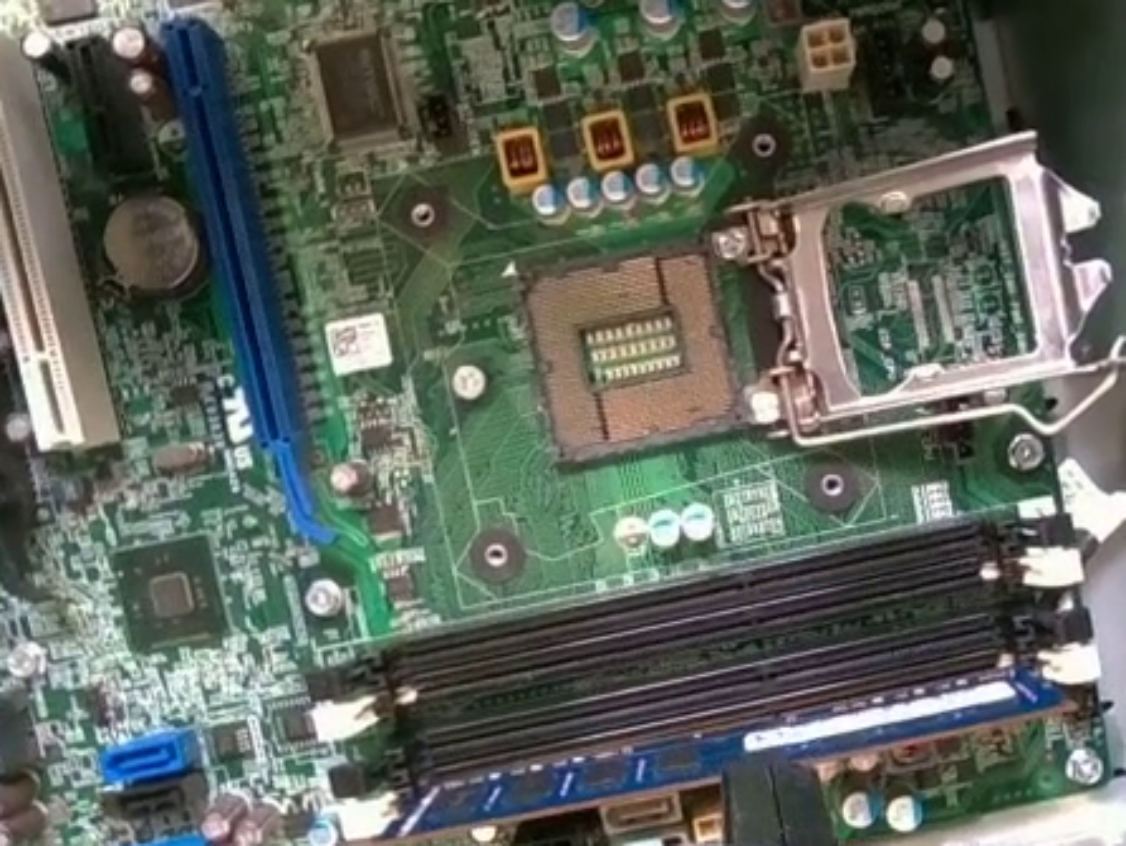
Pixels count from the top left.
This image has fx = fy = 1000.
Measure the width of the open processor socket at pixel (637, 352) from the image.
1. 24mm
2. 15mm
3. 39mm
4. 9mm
3.
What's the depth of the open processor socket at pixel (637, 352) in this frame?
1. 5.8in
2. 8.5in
2.
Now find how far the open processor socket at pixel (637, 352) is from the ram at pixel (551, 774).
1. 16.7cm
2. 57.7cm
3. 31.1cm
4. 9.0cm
4.
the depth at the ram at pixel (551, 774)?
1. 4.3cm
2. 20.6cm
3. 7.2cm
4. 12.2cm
2.
